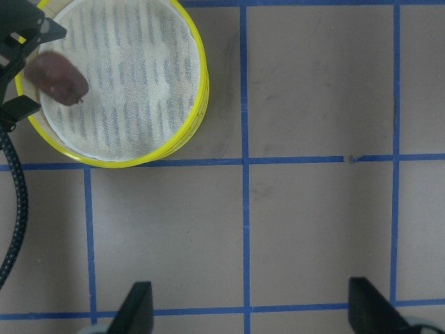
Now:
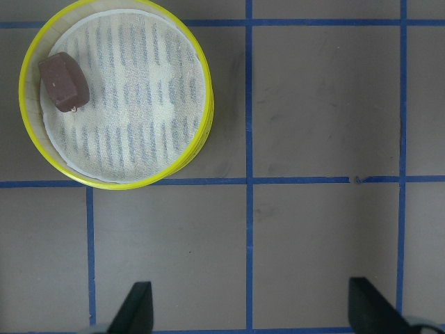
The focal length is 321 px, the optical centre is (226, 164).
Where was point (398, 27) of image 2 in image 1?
[392, 6]
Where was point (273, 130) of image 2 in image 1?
[268, 110]
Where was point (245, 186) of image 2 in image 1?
[241, 166]
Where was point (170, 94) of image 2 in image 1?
[165, 73]
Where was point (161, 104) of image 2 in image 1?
[157, 83]
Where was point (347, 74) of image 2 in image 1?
[341, 54]
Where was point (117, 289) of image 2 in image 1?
[117, 269]
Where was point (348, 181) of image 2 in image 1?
[343, 160]
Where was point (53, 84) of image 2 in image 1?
[49, 63]
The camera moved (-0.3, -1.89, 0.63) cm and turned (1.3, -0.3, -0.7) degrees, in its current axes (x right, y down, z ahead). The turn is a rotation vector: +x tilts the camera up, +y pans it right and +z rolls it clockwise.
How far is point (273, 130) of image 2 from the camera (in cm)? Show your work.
Same point in image 1: (268, 110)
Lens distortion: small
With the camera's turn undone = (268, 110) rotated by (-1.3, 0.3, 0.7) degrees = (270, 118)
Disparity in y = 118 − 130 = -12 px
Pixels from centre = 118 − 164 = -46 px
Depth = (focal length × move down − pixels from centre × move ahead) / disparity = (321 × (-1.89) − (-46) × 0.63) / (-12) = (-606.69 − (-28.98)) / (-12) = -577.71 / (-12) = 48.1 cm
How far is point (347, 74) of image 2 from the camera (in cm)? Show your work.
Same point in image 1: (341, 54)
Lens distortion: small
With the camera's turn undone = (341, 54) rotated by (-1.3, 0.3, 0.7) degrees = (343, 63)
Disparity in y = 63 − 74 = -11 px
Pixels from centre = 63 − 164 = -101 px
Depth = (focal length × move down − pixels from centre × move ahead) / disparity = (321 × (-1.89) − (-101) × 0.63) / (-11) = (-606.69 − (-63.63)) / (-11) = -543.06 / (-11) = 49.4 cm
